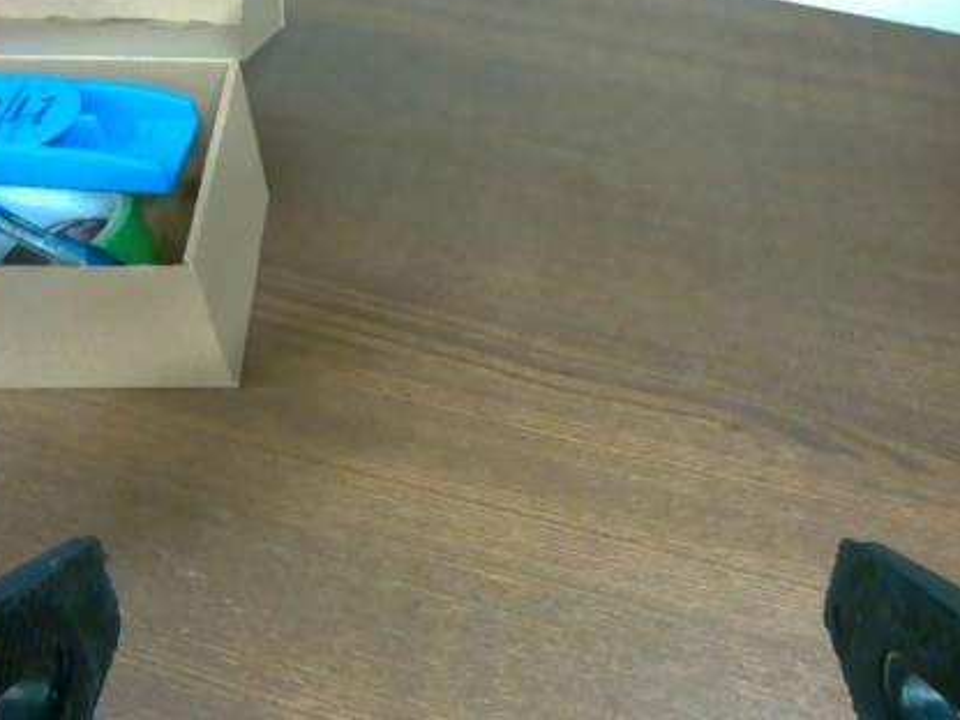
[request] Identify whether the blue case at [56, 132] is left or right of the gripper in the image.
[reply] I'm going with left.
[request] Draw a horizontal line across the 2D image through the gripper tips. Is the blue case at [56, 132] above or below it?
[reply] In the 2D image, the blue case at [56, 132] is above the gripper tips.
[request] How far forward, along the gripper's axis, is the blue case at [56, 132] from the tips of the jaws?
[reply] Roughly 264 mm ahead of the tips.
